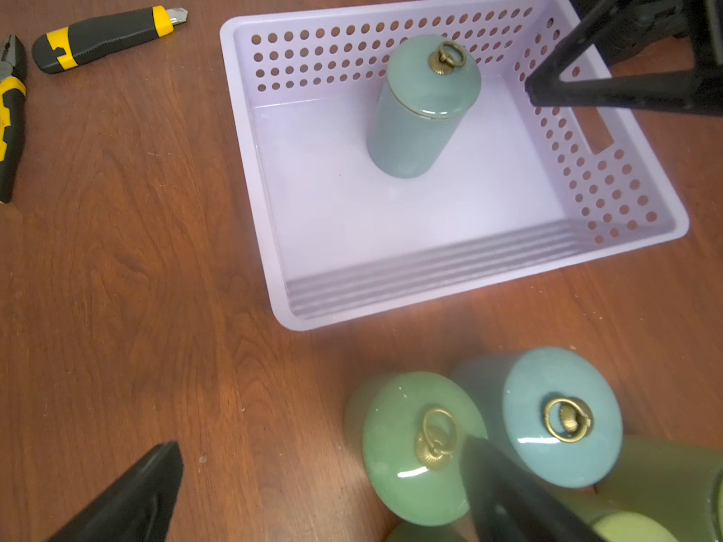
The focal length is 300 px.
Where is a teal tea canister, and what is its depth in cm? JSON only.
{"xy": [431, 87], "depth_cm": 24.5}
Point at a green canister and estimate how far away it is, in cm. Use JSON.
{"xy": [413, 416], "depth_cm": 17.9}
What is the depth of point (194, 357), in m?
0.263
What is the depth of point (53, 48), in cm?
31.2
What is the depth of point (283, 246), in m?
0.295
